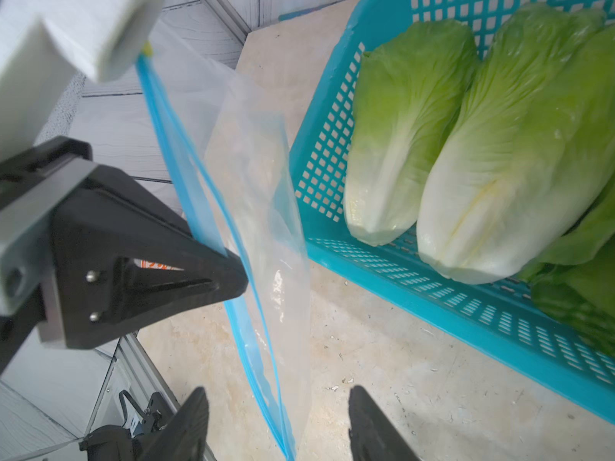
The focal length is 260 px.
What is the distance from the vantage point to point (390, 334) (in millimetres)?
282

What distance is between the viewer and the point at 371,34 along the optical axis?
0.884ft

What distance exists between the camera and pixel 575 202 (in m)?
0.178

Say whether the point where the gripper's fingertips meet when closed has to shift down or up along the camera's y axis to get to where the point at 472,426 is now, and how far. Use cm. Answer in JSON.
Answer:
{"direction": "down", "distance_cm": 10.2}

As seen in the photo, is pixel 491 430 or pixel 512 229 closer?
pixel 512 229

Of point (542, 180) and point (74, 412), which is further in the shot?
point (74, 412)

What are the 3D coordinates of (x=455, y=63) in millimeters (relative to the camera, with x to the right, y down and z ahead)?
(107, -114, 210)

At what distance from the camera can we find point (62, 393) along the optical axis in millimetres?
486

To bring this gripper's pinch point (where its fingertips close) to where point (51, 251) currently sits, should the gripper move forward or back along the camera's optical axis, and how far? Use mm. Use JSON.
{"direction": "back", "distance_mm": 20}

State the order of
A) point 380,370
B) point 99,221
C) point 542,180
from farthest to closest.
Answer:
point 380,370
point 542,180
point 99,221

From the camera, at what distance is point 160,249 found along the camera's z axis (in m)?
0.092

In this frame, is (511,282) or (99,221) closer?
(99,221)

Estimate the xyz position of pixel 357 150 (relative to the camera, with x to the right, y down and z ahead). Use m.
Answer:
(0.043, -0.067, 0.244)

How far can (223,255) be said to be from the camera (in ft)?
0.369

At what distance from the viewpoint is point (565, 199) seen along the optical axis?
0.178 metres

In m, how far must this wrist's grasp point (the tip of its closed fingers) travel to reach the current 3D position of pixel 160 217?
0.077

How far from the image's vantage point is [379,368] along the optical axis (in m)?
0.278

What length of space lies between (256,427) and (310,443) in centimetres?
8.4

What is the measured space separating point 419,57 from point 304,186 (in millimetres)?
133

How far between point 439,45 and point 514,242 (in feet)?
0.474

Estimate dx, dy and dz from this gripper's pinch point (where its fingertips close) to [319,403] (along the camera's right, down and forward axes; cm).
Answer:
(2.3, 13.7, 20.8)

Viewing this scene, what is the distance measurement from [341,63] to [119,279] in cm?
26.2

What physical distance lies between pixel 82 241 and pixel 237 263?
59mm

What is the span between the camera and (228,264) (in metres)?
0.112

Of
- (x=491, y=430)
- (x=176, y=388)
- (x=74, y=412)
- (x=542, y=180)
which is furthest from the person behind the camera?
(x=74, y=412)

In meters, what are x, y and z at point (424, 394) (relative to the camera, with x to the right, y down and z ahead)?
(0.110, 0.147, 0.253)

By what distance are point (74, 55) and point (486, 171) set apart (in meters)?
0.220
